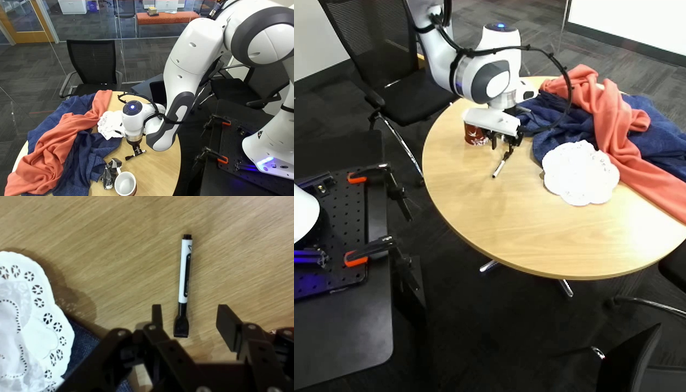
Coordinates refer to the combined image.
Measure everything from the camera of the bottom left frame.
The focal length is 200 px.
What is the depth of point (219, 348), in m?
0.259
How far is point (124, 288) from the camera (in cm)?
23.4
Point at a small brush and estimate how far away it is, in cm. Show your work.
Pixel: (183, 287)
Edges: (180, 337), (185, 234)
Span in the image = √((185 − 180)² + (337 − 234)²) = 103 px
Actual span ≈ 11.9 cm
Depth = focal length × actual span / span in the image = 200 × 11.9 / 103 = 23.1 cm
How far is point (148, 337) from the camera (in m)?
0.114
